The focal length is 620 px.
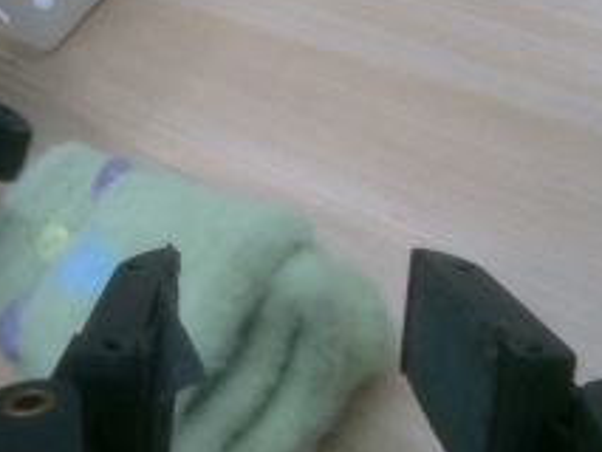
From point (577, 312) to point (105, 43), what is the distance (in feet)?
0.663

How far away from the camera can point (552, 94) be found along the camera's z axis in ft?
0.621

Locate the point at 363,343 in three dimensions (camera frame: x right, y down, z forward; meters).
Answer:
(0.015, 0.029, 0.153)

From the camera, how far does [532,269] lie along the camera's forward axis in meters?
0.165

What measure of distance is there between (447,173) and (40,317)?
119 mm

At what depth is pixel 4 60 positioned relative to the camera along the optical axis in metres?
0.267

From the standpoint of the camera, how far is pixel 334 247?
18.2 cm

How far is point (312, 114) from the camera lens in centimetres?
20.8

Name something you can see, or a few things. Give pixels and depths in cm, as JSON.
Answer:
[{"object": "pouch", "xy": [204, 326], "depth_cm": 13.1}]

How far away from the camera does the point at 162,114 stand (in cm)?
22.5

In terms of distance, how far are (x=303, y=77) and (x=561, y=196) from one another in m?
0.092

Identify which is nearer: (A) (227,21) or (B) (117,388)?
(B) (117,388)

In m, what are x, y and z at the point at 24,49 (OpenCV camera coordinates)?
(-0.124, -0.079, 0.266)

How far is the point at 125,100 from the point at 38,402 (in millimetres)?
186

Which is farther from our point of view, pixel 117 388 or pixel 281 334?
pixel 281 334

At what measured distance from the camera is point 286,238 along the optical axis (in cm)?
14.2

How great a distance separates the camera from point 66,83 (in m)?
0.248

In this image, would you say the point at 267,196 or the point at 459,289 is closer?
the point at 459,289
